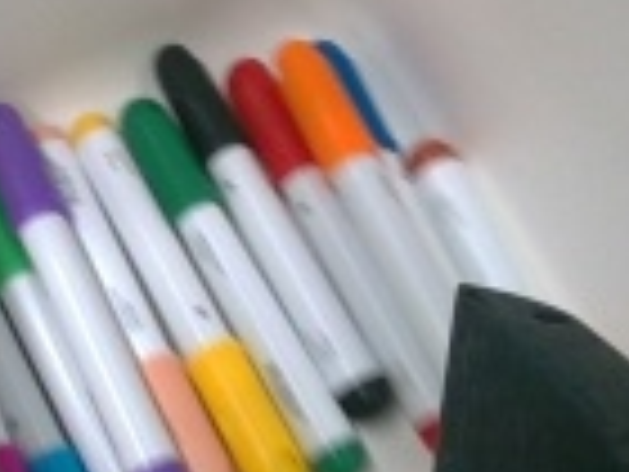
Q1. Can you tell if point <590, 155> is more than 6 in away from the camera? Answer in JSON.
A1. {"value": true}

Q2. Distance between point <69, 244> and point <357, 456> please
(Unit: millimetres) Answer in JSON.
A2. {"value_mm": 99}

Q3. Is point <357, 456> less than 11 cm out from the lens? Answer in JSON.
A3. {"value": false}

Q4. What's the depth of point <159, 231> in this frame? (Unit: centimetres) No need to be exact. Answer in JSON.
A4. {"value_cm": 28}

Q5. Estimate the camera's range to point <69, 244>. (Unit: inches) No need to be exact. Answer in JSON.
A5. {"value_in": 11}

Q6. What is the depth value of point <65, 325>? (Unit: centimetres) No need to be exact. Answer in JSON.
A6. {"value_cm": 27}

